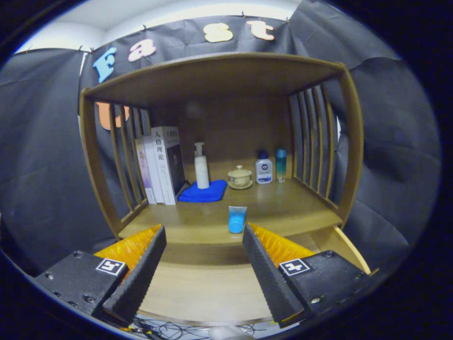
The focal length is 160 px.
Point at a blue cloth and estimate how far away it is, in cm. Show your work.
Pixel: (210, 195)
Edge pixels: (182, 193), (224, 190)
Apparent size = √((224 − 182)² + (193 − 190)²) = 42 px
True size ≈ 13.4 cm
Depth = focal length × true size ÷ apparent size = 160 × 13.4 ÷ 42 = 51.0 cm
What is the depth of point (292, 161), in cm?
54.7
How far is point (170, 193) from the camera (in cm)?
46.2
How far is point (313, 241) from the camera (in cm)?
30.8
